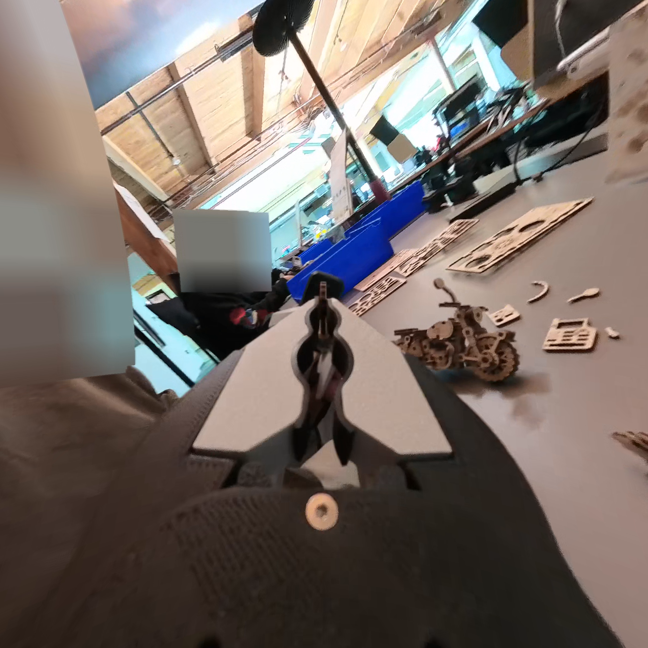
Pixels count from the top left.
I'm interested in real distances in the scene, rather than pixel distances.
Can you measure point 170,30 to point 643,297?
~289.2 cm.
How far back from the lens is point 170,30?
~185.9 cm.
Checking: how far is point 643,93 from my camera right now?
~29.1 cm.
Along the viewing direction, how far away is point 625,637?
~9.7 cm.
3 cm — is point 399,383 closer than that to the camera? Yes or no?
No.
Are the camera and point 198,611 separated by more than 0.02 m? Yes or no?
Yes.
